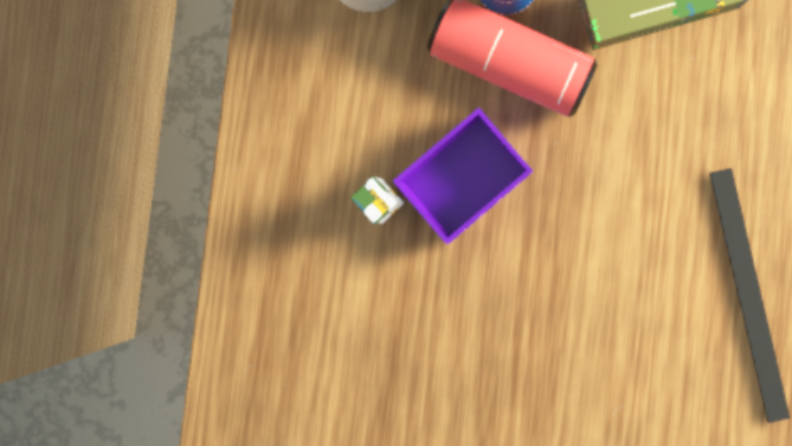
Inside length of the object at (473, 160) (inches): 3 inches
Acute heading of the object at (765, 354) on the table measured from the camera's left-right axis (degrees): 77°
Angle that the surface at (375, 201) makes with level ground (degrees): 1°
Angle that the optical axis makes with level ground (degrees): 85°
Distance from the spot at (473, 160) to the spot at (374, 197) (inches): 4 inches
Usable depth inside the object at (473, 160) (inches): 2 inches
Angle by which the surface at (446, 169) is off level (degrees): 0°
